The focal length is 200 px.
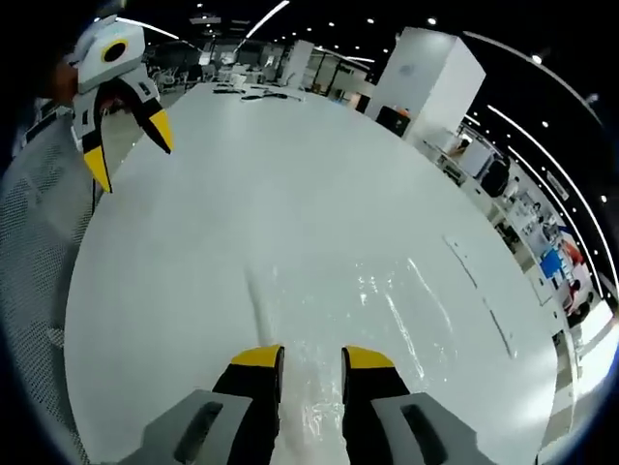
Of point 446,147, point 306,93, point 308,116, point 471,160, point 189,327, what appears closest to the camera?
point 189,327

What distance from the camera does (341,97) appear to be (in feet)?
15.51

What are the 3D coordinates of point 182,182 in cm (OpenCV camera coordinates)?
(-17.3, -9.1, 22.7)

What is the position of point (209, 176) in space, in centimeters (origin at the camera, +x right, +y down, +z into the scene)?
(-14.2, -10.2, 25.1)

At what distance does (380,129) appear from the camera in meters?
0.97

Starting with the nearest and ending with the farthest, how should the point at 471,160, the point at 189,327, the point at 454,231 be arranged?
the point at 189,327 < the point at 454,231 < the point at 471,160

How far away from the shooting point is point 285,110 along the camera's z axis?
0.62m

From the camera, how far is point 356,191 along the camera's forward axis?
34.1cm

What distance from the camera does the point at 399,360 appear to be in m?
0.16

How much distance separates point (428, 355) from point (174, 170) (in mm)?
410

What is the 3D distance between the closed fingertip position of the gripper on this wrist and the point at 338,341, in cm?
4.4

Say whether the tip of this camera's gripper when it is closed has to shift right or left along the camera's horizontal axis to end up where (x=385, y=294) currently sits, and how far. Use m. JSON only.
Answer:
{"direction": "right", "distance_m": 0.072}

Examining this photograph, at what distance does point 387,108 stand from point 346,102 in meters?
3.65

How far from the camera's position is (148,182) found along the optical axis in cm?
20.8

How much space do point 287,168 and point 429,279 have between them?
283 millimetres

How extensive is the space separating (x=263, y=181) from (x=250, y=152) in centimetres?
9.8

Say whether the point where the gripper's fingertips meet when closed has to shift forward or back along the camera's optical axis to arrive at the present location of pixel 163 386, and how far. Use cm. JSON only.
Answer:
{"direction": "back", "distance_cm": 3.5}

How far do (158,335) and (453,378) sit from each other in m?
0.30

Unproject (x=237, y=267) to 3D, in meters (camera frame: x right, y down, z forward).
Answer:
(-0.066, 0.017, 0.178)

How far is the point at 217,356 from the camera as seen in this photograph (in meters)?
0.12

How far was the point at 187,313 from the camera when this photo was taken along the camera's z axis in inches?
5.35

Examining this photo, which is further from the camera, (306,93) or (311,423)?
(306,93)

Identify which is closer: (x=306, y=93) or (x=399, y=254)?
(x=399, y=254)

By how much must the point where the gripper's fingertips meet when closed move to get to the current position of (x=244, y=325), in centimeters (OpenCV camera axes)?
(-6.3, 0.4, 2.0)

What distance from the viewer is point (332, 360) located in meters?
0.15

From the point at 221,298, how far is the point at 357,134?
2.416 ft

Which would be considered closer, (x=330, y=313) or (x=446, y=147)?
(x=330, y=313)
